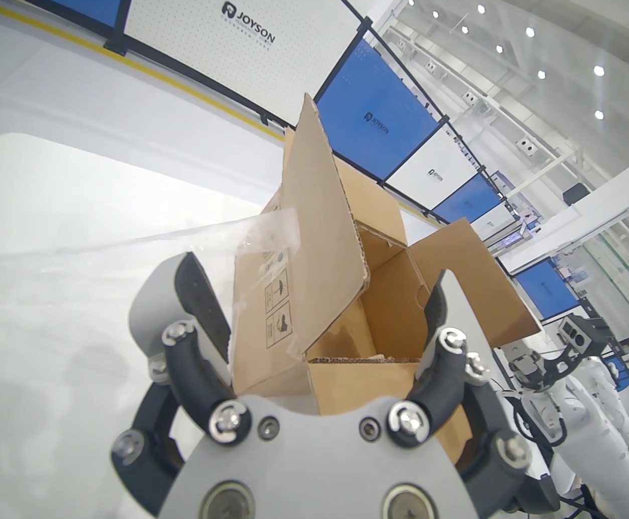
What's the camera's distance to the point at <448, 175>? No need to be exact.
About 344 centimetres.
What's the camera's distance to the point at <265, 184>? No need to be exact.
About 175 centimetres.
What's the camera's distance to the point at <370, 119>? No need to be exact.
About 255 centimetres.
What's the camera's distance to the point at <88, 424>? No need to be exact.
About 21 centimetres.
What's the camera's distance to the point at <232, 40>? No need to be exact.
About 173 centimetres.
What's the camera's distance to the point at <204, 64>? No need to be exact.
About 181 centimetres.
